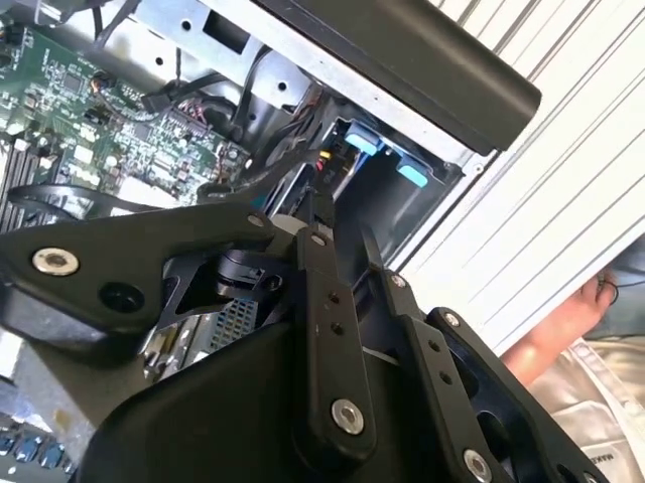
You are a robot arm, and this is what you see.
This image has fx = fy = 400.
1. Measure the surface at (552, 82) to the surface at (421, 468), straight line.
About 0.364 m.
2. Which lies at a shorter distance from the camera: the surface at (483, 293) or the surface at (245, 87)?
The surface at (245, 87).
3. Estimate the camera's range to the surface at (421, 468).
About 0.069 m.
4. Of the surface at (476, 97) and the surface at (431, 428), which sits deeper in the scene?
The surface at (476, 97).
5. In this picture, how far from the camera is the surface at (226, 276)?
About 0.103 m.
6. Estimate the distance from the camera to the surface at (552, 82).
About 0.334 m.
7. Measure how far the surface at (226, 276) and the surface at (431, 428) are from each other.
About 0.060 m.
